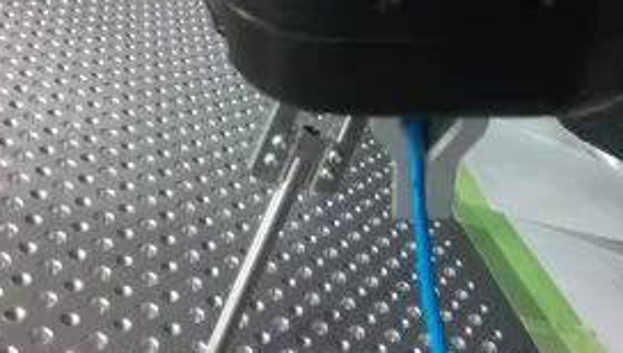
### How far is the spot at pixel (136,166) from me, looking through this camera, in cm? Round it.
Maybe 39 cm.

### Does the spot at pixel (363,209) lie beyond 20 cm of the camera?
Yep.

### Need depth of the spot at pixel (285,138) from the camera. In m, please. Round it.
That's 0.22 m.

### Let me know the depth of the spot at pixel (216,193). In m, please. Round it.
Close to 0.40 m.

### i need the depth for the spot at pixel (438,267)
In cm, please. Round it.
I'd say 42 cm.

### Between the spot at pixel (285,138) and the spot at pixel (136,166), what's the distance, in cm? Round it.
It comes to 19 cm.

